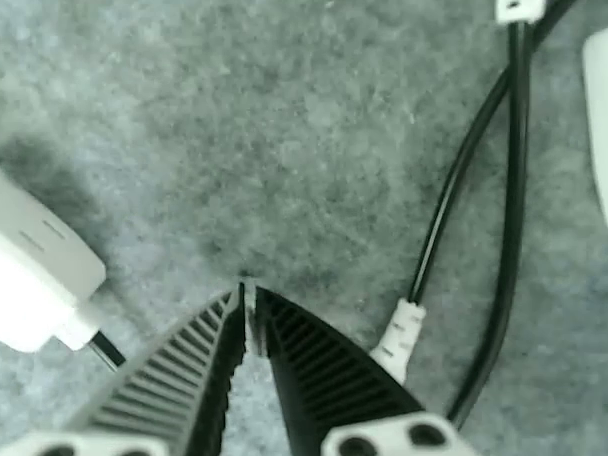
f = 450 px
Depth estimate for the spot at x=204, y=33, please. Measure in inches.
4.3 in.
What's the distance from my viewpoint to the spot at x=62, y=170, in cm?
11.8 cm.
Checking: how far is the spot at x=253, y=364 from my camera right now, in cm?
13.3 cm.
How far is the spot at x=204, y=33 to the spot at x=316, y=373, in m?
0.082 m.
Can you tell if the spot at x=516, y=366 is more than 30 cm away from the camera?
No.
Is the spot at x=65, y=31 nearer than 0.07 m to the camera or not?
No.
